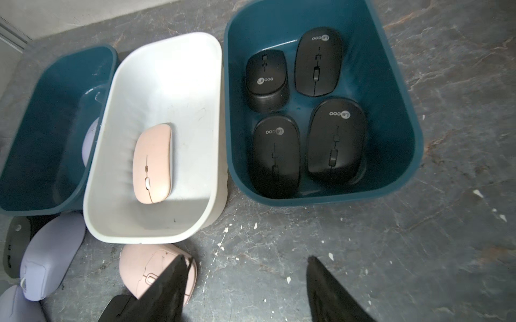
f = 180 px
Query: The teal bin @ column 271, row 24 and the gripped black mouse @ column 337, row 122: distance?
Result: about 163 mm
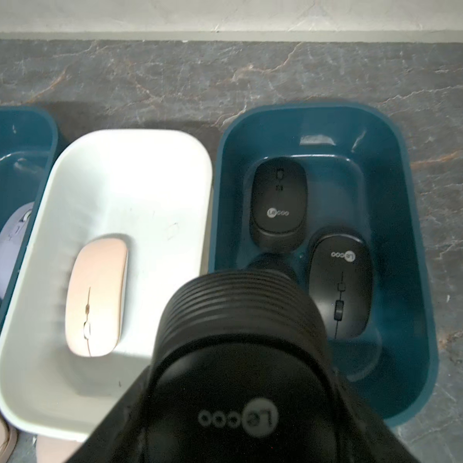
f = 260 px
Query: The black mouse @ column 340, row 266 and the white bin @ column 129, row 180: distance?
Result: about 242 mm
